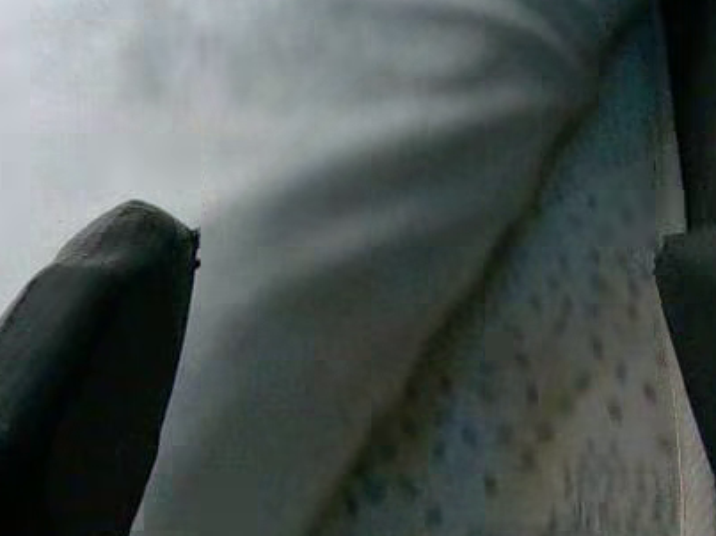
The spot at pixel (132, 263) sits 8cm from the camera.
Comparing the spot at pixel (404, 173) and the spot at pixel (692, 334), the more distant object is the spot at pixel (404, 173).
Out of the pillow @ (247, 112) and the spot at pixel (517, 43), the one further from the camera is the spot at pixel (517, 43).
